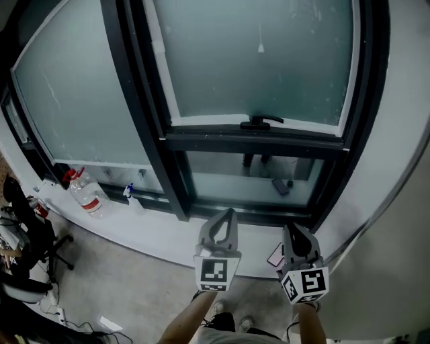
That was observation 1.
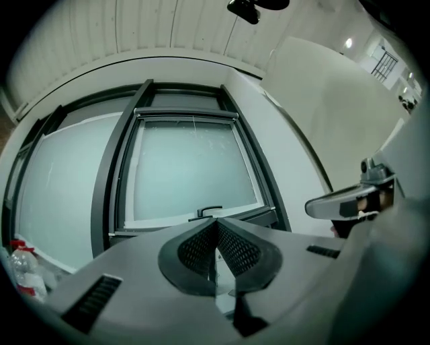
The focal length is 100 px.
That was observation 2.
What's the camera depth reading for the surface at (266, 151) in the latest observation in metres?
0.633 metres

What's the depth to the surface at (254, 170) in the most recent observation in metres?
0.633 metres

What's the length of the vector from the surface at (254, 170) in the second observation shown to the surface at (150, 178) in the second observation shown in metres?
0.634 metres

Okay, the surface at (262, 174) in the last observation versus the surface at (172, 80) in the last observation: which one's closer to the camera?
The surface at (262, 174) in the last observation

